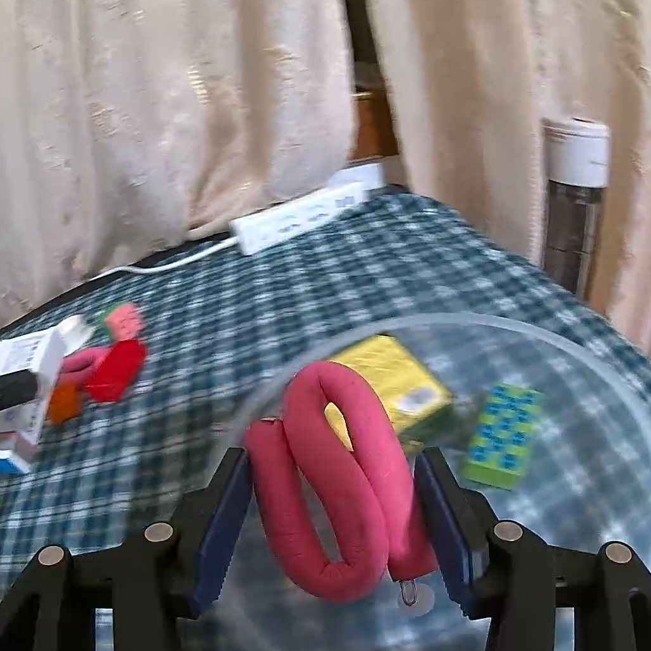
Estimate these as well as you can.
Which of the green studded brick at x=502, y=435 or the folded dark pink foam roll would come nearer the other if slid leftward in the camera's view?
the green studded brick
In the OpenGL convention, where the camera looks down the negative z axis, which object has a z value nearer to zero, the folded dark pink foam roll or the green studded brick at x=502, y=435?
the folded dark pink foam roll
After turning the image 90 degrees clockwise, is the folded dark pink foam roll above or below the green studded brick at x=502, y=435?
above
